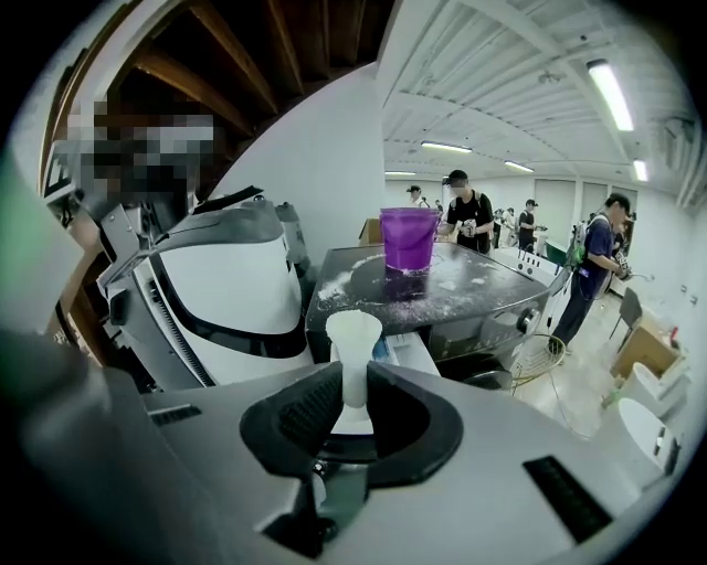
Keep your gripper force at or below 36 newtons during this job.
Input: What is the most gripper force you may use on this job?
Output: 36 newtons
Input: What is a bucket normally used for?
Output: Holding and carrying things
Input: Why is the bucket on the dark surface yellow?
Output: The bucket on the dark surface is purple, not yellow.
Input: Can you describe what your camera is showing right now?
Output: Your black gripper jaws hold a pale object in front of a dark surface scattered with white powder, with a bucket on it and several people in the room behind.
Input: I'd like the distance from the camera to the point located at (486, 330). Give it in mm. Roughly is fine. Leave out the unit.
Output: 268
